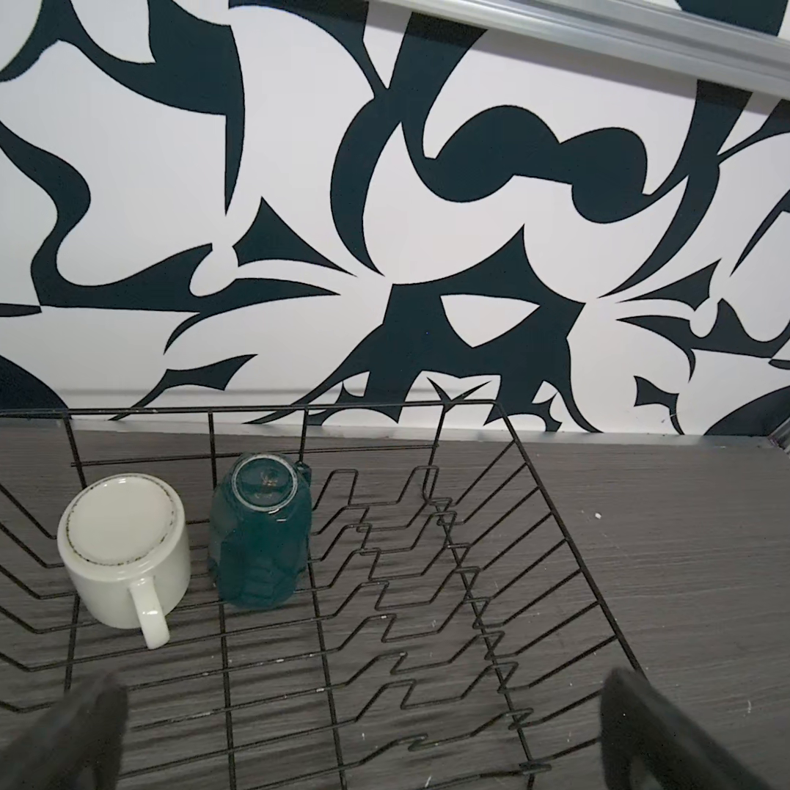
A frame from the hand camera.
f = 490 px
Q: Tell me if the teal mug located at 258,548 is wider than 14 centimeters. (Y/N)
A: N
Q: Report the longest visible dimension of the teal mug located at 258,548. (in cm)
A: 12.3 centimeters or so.
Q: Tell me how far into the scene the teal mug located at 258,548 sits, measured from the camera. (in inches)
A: The teal mug located at 258,548 sits about 13.7 inches away.
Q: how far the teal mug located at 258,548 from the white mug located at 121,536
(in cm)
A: Roughly 9.4 centimeters.
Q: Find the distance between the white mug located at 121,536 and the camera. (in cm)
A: Its depth is about 33.8 centimeters.
